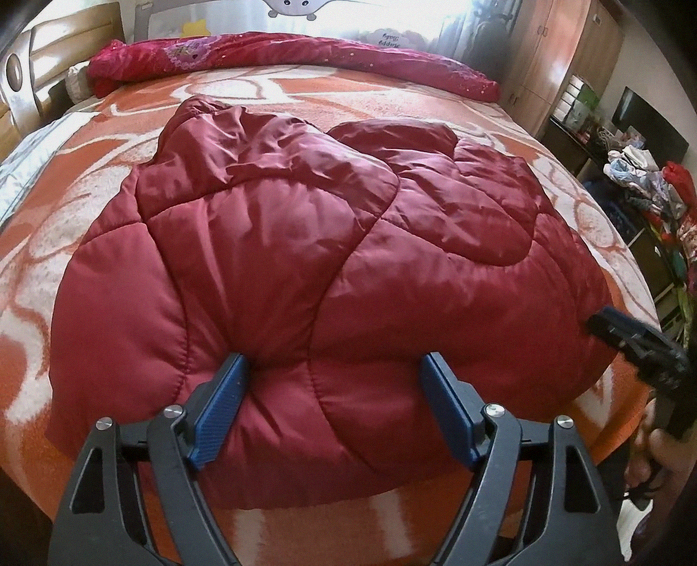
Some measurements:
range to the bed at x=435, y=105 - 25.2 inches
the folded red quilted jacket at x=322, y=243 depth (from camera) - 4.9 inches
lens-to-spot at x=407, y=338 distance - 4.4 inches
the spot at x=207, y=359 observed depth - 4.1 inches
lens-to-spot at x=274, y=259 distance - 4.6 inches
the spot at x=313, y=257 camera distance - 4.7 inches
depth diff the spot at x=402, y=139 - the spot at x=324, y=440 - 4.8 inches
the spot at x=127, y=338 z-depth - 3.5 inches
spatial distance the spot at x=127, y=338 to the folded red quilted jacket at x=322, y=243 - 3.9 inches
